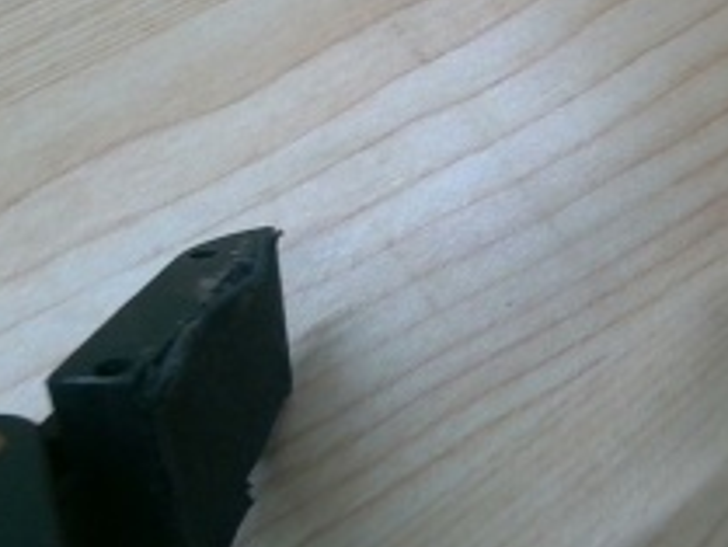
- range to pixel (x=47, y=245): 120 mm
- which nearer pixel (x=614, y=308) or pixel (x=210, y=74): pixel (x=614, y=308)
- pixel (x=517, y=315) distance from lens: 105 mm
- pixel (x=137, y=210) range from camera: 120 mm
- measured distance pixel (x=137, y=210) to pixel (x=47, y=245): 14 mm
